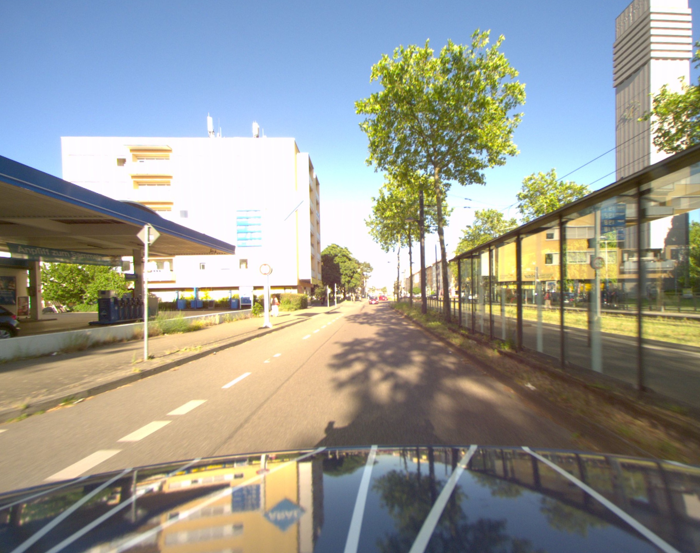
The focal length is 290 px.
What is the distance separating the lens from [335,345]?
10030mm

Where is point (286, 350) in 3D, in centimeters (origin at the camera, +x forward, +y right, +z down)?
(936, -197, 237)

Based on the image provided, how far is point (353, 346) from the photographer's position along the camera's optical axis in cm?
952

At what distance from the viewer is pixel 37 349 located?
8.09 meters

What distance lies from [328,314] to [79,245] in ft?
56.8

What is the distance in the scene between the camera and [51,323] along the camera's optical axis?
760 inches

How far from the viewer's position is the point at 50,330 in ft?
51.4

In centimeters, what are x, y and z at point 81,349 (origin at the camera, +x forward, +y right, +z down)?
(884, -751, 208)

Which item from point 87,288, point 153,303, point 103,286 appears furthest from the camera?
point 87,288

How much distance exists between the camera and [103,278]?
3189cm

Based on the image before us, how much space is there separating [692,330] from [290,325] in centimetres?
1709

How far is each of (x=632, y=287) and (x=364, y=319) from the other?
1627 inches

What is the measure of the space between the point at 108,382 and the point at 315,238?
35.5 meters

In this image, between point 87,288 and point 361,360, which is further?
point 87,288

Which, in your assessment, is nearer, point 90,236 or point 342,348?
point 342,348

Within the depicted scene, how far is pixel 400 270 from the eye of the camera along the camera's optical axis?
1432 inches

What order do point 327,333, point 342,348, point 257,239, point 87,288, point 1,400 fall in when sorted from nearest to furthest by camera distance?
point 1,400, point 342,348, point 327,333, point 257,239, point 87,288

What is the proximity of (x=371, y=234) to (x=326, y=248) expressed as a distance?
3449 centimetres

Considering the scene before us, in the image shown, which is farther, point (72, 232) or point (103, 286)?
point (103, 286)

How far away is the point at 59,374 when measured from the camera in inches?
265

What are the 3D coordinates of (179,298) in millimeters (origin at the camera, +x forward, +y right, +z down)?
(32942, -17944, 2425)

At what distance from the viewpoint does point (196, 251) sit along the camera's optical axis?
21.3 meters

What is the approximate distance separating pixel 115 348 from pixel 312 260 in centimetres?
3111
